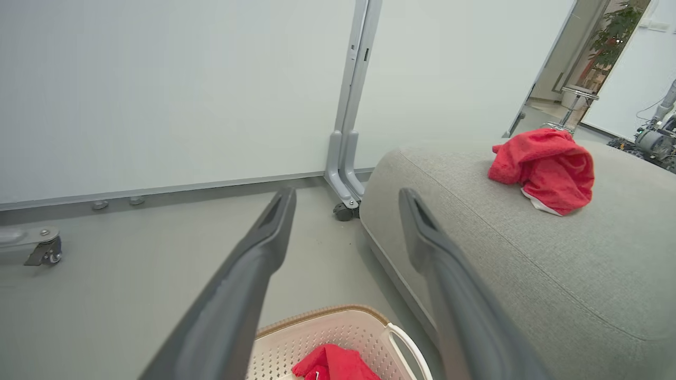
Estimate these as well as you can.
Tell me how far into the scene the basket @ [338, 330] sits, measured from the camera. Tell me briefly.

From the lens, the basket @ [338, 330] is about 45.1 centimeters away.

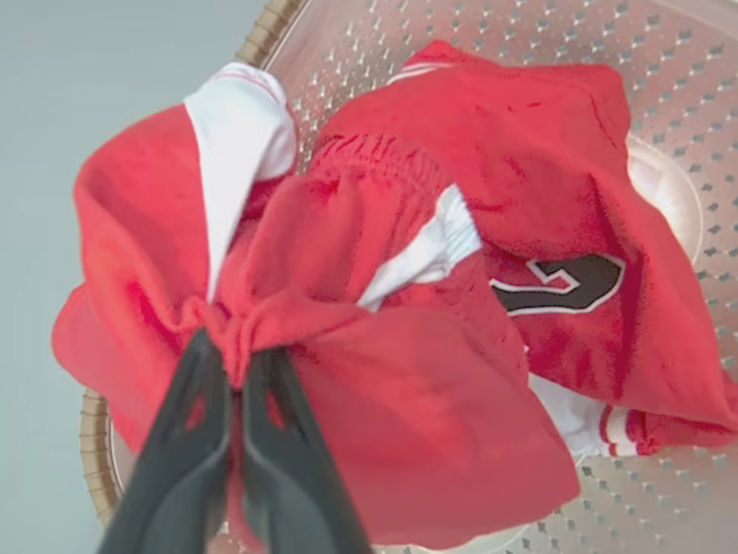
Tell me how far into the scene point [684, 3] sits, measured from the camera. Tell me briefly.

From the lens, point [684, 3] is about 27.0 centimeters away.

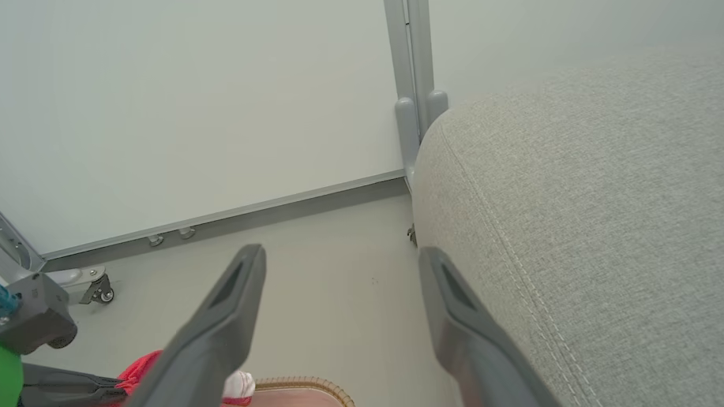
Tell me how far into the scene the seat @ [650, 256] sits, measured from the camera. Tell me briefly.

From the lens, the seat @ [650, 256] is about 22.5 centimeters away.

